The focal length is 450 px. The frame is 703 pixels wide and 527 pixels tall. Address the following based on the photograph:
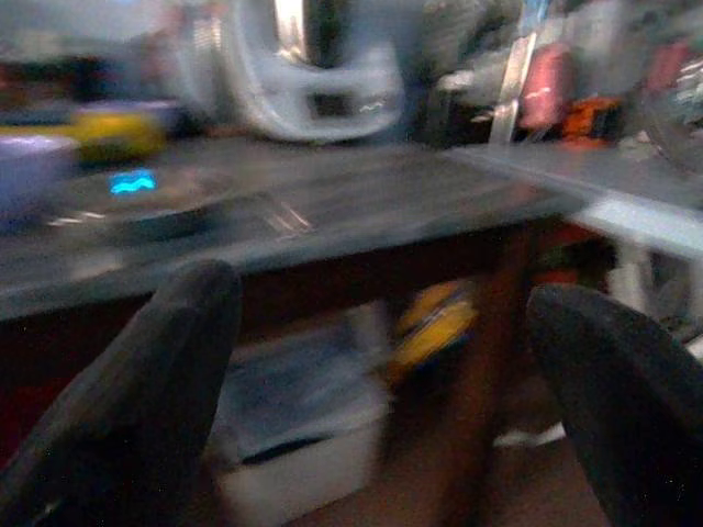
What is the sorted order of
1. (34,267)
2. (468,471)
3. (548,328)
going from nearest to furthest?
1. (548,328)
2. (34,267)
3. (468,471)

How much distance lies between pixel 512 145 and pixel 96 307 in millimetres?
754

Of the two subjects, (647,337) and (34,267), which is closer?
(647,337)

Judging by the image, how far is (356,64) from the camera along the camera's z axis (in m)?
0.817

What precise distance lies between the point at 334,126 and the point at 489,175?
0.956ft

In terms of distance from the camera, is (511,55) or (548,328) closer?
(548,328)

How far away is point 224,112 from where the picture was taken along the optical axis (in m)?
0.913

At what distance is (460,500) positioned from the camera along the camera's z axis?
789mm

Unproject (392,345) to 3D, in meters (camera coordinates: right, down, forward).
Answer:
(0.080, 0.187, 0.985)

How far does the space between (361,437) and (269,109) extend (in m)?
0.631

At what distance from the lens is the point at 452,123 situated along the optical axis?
98.0 centimetres

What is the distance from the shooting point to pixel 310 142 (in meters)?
0.765

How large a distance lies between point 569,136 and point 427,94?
32.1 centimetres

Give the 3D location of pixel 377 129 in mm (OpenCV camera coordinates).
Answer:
(37, -235, 792)

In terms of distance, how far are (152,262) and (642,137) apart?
927 mm

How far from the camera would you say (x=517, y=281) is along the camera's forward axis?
0.558 meters

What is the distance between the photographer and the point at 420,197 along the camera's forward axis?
0.517 metres

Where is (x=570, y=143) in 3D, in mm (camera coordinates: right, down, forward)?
(416, -228, 862)

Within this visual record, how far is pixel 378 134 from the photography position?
2.634 feet

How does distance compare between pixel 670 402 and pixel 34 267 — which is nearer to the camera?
pixel 670 402

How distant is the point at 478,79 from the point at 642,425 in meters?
0.952

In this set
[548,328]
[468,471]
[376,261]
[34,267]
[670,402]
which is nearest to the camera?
[670,402]

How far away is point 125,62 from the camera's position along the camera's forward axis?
2.715 feet
